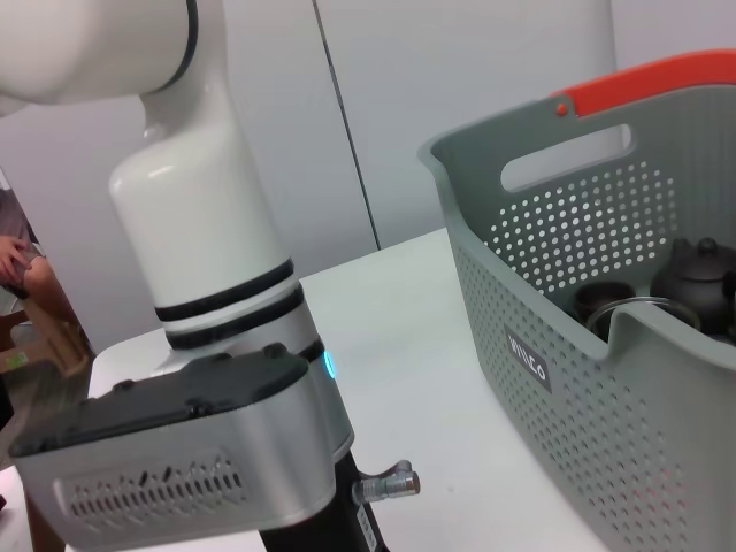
Give the pixel coordinates of a dark teapot.
x=699, y=274

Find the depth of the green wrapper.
I can't see the green wrapper here.

